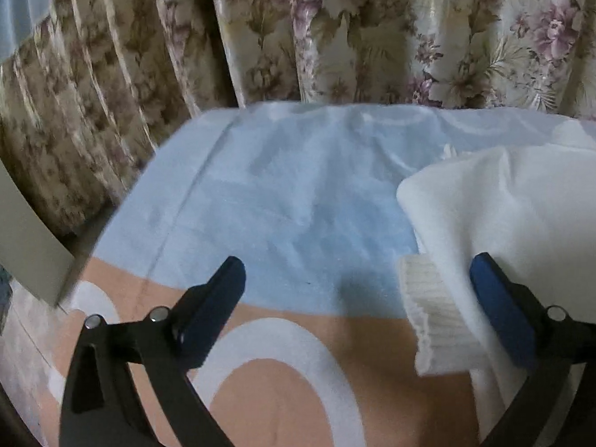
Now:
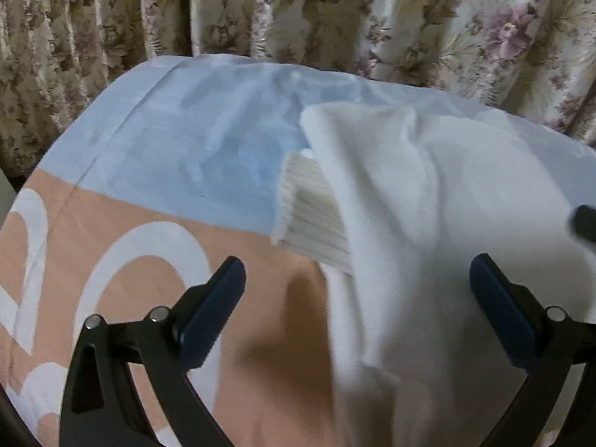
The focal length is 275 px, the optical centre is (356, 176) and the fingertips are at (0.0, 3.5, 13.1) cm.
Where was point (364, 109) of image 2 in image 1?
[462, 166]
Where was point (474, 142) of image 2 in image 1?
[565, 170]
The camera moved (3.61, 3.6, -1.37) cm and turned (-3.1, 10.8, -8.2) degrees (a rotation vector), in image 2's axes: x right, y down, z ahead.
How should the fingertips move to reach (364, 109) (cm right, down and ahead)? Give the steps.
Same point in image 1: (462, 166)
Lens distortion: too large to triangulate
Estimated depth ≈ 18.6 cm
Right of the camera = (x - centre x) · depth / focal length = (364 - 356) · 18.6 / 275 = 0.5 cm
Down from the camera = (y - centre y) · depth / focal length = (109 - 176) · 18.6 / 275 = -4.5 cm
Offset = (right, down, depth) - fingertips = (0.5, -4.5, 18.6) - (0.0, 3.5, 13.1) = (0.5, -8.0, 5.5) cm
Between the fingers? no
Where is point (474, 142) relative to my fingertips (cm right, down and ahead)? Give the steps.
Same point in image 1: (565, 170)
Lens distortion: too large to triangulate
Estimated depth ≈ 19.5 cm
Right of the camera ≈ 9.0 cm
Down from the camera ≈ -2.6 cm
Offset = (right, down, depth) - fingertips = (9.0, -2.6, 19.5) - (0.0, 3.5, 13.1) = (9.0, -6.1, 6.4) cm
Between the fingers? no
